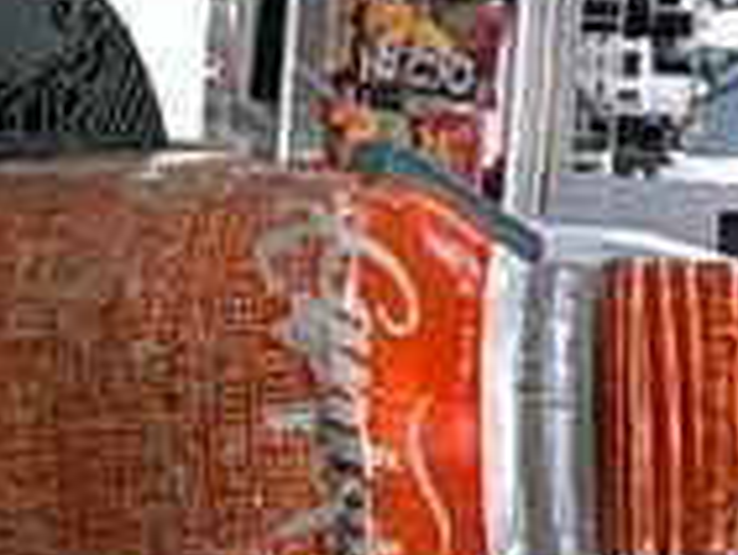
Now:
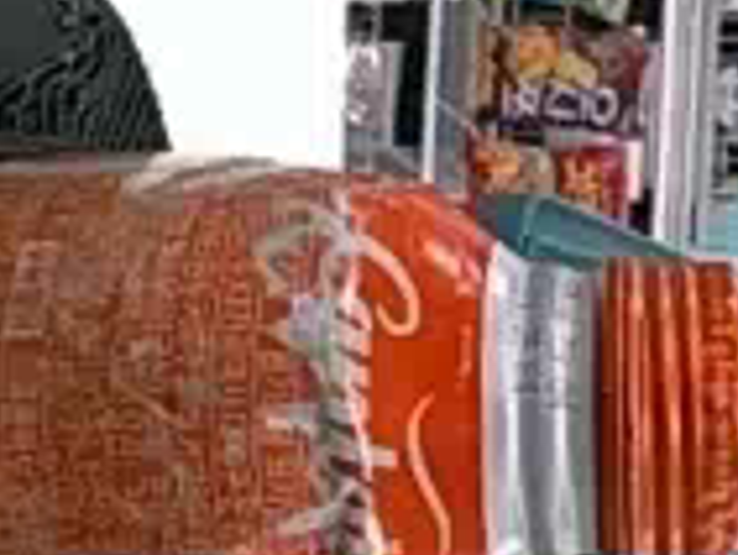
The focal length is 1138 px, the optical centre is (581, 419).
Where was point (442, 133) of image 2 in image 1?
[299, 93]
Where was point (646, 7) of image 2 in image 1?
out of view
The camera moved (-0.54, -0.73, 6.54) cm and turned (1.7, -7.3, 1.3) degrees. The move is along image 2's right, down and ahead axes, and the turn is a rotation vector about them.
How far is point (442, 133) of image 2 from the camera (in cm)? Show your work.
In image 1: (299, 93)
Lens distortion: small
Corrected for the turn = (299, 93) rotated by (-1.7, 7.3, -1.3) degrees = (444, 141)
Disparity in y = 141 - 133 = 8 px, too small to triangulate
Estimated depth ~ 143.4 cm
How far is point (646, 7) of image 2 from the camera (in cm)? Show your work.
In image 1: out of view, so can't triangulate
Estimated depth ~ 155.4 cm
